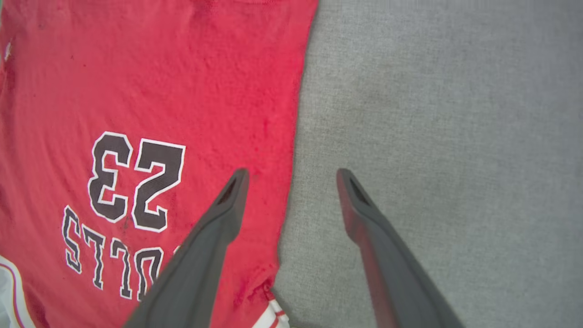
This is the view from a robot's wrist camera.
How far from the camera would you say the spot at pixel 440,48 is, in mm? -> approx. 170 millimetres
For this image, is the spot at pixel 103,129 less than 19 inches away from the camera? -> yes
